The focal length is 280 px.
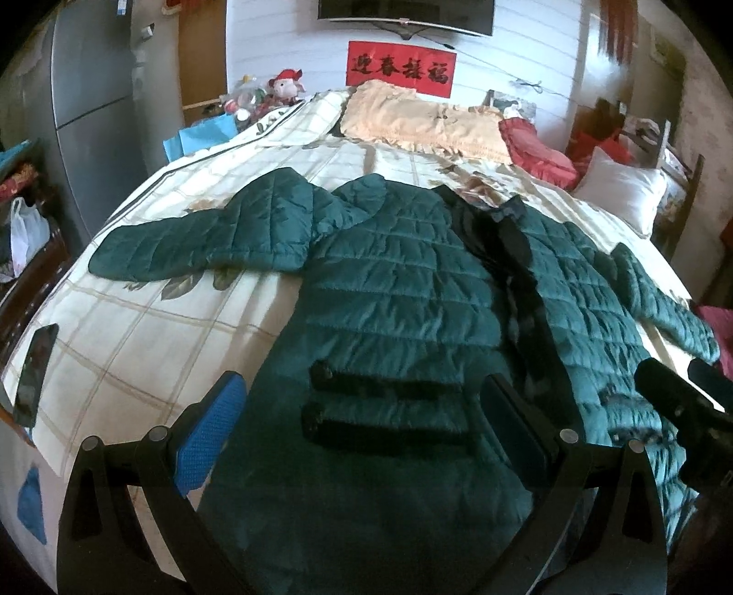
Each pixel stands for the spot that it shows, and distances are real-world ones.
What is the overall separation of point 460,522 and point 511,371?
12.3 centimetres

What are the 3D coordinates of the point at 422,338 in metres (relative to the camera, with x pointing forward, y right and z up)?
(0.221, 0.048, -0.031)

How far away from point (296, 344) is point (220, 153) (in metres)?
0.649

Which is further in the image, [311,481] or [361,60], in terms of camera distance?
[361,60]

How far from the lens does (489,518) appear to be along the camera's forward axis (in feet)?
0.362

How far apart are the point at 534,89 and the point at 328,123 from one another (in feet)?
3.224

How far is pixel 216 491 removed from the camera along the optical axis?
5.05 inches

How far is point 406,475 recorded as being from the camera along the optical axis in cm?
13.8

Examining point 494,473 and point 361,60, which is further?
point 361,60

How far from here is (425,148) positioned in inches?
35.21

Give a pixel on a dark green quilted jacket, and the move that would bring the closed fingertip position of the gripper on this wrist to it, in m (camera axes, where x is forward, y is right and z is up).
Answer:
(411, 296), offset (0.123, 0.045, 0.037)

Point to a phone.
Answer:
[33,373]

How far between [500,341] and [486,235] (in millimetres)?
176

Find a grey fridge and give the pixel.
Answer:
(92, 92)

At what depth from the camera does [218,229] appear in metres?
0.300

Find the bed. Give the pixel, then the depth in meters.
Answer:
(138, 330), 0.241 meters

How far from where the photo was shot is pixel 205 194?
0.469 meters

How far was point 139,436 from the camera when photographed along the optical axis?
16.3cm

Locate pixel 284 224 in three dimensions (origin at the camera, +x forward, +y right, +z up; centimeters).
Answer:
(29.6, -8.6, 8.2)

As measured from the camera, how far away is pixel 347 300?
9.75 inches

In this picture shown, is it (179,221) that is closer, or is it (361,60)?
(179,221)
